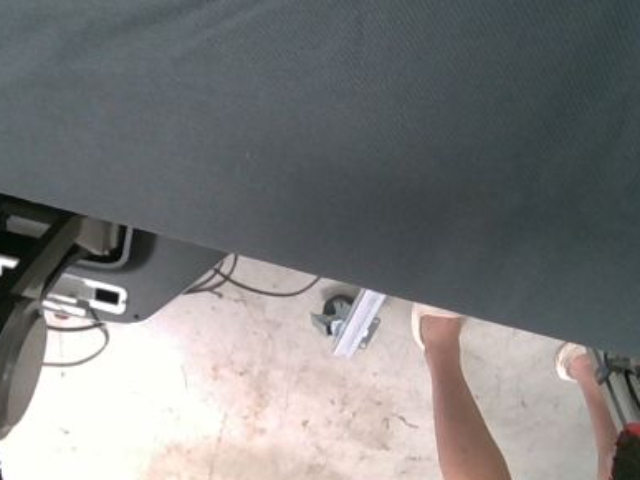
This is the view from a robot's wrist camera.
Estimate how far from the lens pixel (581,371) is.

approx. 149.7cm

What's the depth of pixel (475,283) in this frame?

approx. 23.3cm

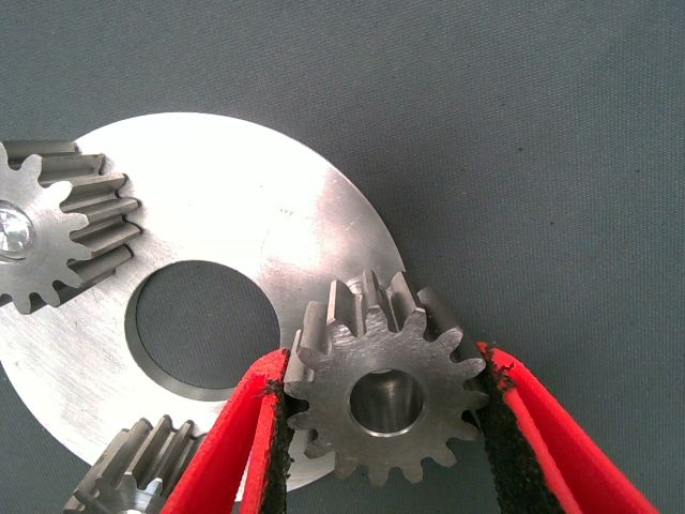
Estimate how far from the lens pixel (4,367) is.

approx. 13.4cm

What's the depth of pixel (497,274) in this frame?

approx. 13.6cm

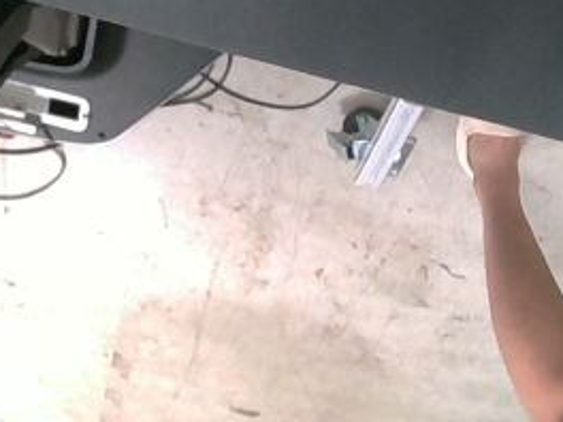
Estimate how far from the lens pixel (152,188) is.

approx. 170.9cm

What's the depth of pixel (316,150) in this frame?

approx. 158.4cm

